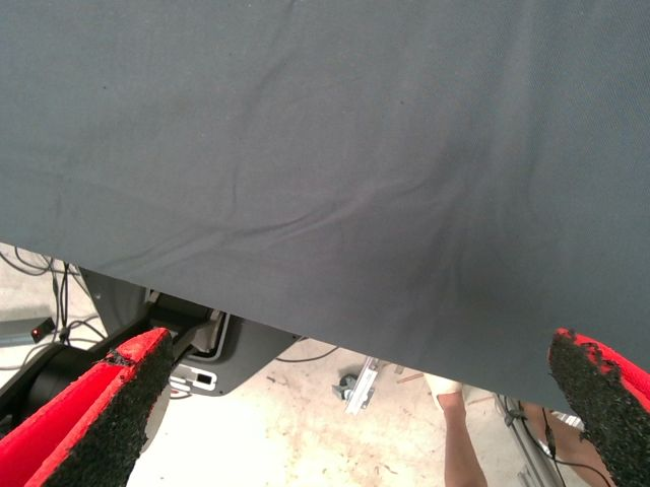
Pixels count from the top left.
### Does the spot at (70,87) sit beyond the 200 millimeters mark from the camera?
yes

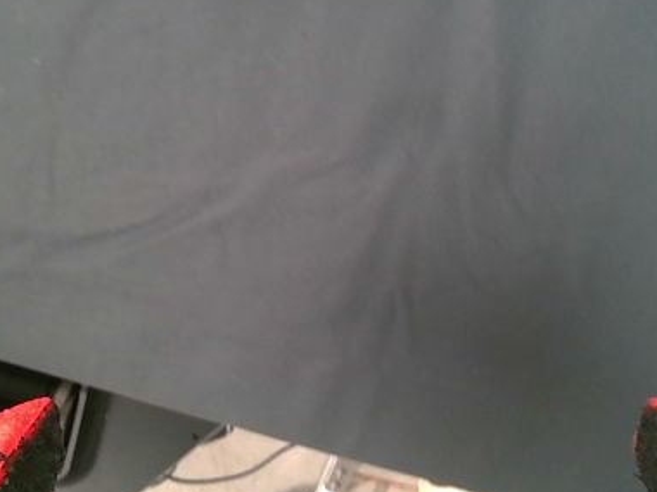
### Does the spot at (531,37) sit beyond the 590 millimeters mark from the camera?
no

